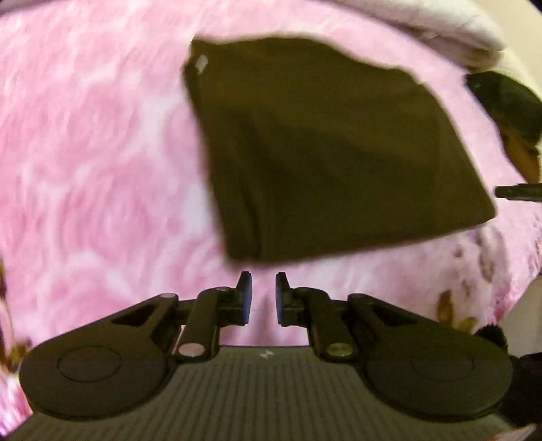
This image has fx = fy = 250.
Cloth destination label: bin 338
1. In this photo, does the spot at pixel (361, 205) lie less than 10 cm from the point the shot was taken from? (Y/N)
N
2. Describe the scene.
A dark, brownish cloth lies on a pink and white patterned fabric surface. A black two-fingered gripper reaches in from the bottom of the view. Some pale fabric and a dark item are partly visible toward the right edge.
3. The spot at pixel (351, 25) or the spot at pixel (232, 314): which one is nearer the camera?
The spot at pixel (232, 314), by the look of it.
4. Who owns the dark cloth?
I can't tell from the photo who owns the dark cloth.
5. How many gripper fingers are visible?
Two gripper fingers.
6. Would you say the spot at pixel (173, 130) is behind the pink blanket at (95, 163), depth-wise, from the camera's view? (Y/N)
Y
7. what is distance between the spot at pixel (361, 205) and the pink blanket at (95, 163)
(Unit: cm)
roughly 27.6 cm
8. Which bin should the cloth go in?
The cloth should go in bin 338.
